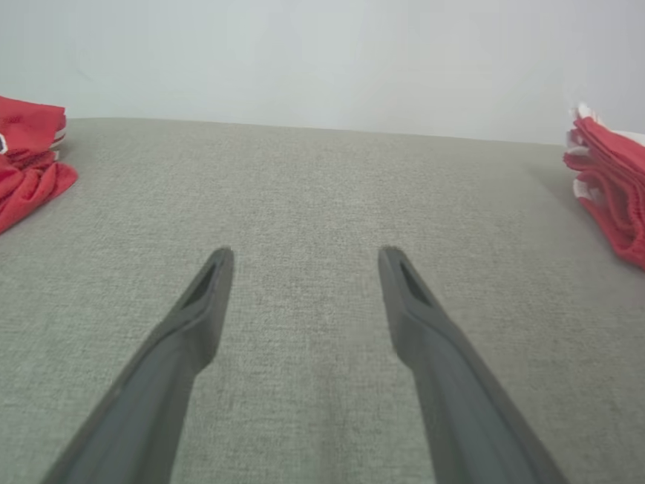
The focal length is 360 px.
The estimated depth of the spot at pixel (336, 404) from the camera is sixteen centimetres.
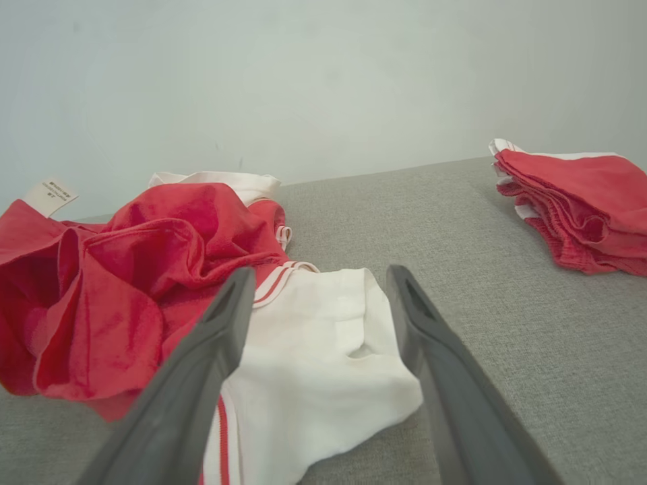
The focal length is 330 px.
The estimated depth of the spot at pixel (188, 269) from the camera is twenty centimetres.
